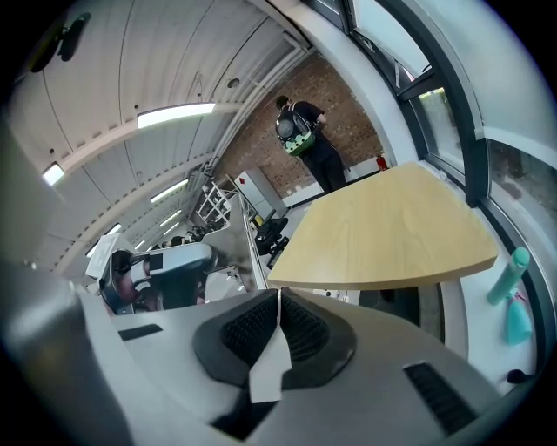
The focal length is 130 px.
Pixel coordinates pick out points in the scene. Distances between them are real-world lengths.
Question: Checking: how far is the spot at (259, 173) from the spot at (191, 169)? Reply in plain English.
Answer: Looks like 2.43 metres.

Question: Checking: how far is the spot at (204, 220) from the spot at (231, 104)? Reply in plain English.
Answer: Looks like 4.79 metres.

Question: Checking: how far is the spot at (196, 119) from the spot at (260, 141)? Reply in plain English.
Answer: Looks like 1.52 metres.

